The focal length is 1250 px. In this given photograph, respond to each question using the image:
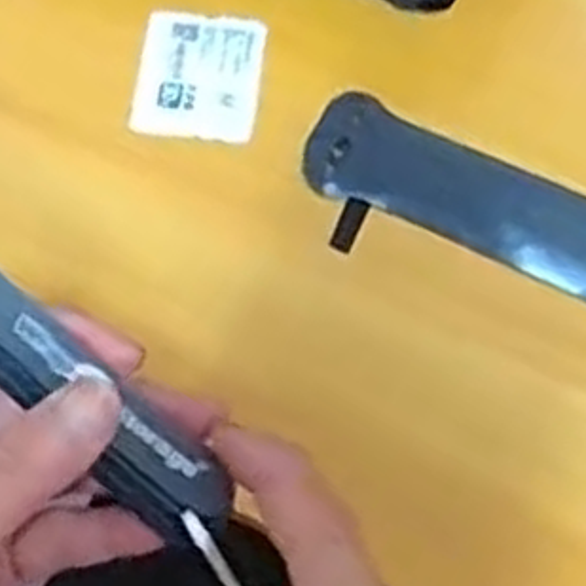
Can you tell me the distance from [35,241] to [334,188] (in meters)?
0.12

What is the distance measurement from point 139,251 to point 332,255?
0.07m

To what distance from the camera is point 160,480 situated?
301 mm

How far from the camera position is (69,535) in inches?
12.53

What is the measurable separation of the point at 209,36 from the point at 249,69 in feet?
0.08

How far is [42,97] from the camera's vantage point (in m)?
0.50

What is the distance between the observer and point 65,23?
20.21 inches

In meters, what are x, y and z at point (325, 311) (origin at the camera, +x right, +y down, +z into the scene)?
(0.012, 0.007, 0.474)

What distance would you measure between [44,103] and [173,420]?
22.4 centimetres

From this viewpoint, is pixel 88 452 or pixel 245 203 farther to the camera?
pixel 245 203

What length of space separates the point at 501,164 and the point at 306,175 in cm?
7.8

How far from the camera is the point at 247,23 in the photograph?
1.718 ft

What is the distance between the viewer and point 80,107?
19.62 inches

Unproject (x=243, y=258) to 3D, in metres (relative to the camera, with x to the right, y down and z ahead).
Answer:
(-0.019, -0.013, 0.479)

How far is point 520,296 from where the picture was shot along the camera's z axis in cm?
47.9

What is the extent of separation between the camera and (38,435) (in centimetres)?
28.4

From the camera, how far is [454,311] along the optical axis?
0.48 meters

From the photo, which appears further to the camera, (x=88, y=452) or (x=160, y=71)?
(x=160, y=71)

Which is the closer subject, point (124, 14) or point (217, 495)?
point (217, 495)

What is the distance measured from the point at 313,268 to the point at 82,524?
0.19 m

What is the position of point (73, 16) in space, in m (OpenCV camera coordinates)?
(-0.092, -0.116, 0.515)
